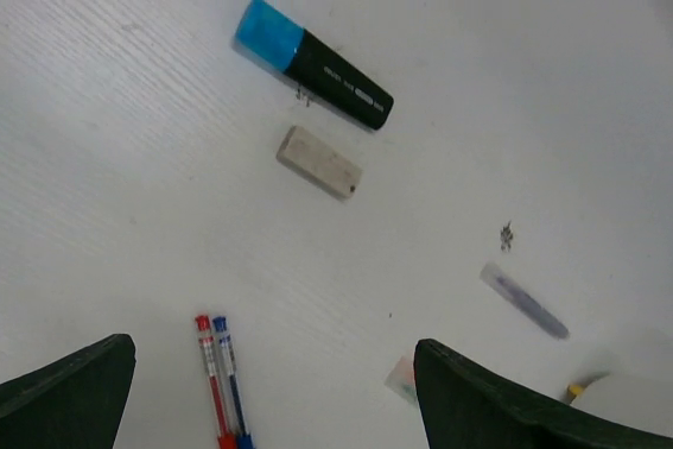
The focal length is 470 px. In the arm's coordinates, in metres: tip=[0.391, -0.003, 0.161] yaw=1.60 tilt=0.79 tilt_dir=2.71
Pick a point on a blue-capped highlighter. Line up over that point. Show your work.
Blue-capped highlighter: pixel (275, 38)
Going straight down, the gripper lands at: (180, 278)
Error right in the image ≈ 0.052 m
Error up in the image ≈ 0.134 m
Image right, in the arm's axes = (cos(yaw), sin(yaw)) = (cos(1.60), sin(1.60)) = (-0.029, 1.000)
Image up, in the arm's axes = (-sin(yaw), cos(yaw)) = (-1.000, -0.029)
Move = error right × image right + error up × image up = 0.052 × (-0.029, 1.000) + 0.134 × (-1.000, -0.029) = (-0.136, 0.048) m
Goal = tip + move = (0.391, -0.003) + (-0.136, 0.048) = (0.255, 0.045) m
Length of the move = √((-0.136)² + 0.048²) = 0.144 m
Lined up already (within 0.02 m)? 0.144 ≥ 0.02, so no
